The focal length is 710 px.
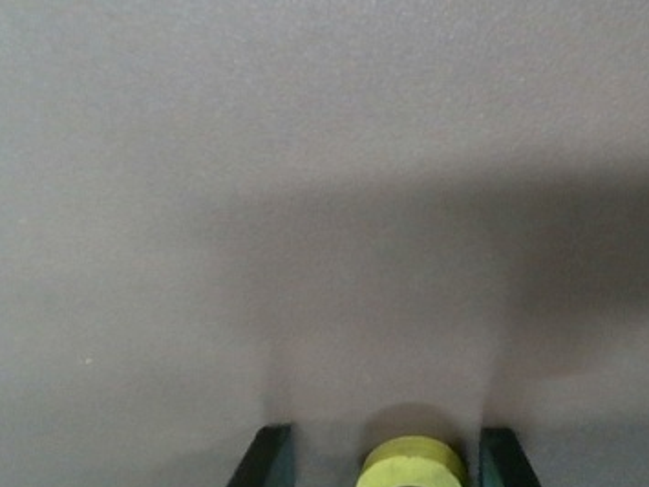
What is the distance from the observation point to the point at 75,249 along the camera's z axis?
6.31 inches

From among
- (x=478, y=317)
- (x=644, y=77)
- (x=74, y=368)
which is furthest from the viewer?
(x=74, y=368)

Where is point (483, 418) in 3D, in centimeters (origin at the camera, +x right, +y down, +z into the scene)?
(3.4, 3.7, 14.9)

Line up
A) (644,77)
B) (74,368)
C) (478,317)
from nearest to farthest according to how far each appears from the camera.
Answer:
1. (644,77)
2. (478,317)
3. (74,368)

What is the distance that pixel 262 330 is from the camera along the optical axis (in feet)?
0.51

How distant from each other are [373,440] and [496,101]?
0.08 m

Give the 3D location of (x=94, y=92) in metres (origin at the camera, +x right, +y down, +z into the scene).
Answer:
(-0.046, -0.031, 0.150)

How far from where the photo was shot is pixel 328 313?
0.495ft

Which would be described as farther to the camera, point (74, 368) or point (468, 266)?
point (74, 368)

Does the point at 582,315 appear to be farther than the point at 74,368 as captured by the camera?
No

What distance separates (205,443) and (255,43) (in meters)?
0.09

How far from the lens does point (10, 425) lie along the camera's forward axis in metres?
0.18

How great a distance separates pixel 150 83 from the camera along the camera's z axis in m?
0.15

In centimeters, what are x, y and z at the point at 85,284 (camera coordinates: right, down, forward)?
(-5.1, 0.9, 16.2)

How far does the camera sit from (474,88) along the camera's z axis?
0.13 m

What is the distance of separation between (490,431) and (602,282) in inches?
1.60

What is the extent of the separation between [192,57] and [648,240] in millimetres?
97

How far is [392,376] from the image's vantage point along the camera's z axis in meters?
0.15

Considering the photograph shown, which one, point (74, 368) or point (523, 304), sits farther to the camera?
point (74, 368)

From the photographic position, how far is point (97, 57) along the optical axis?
14.8 centimetres

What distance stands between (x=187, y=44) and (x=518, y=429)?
104mm

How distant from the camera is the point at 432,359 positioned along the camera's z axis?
0.486 feet

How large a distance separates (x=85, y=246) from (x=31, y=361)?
3.1 centimetres
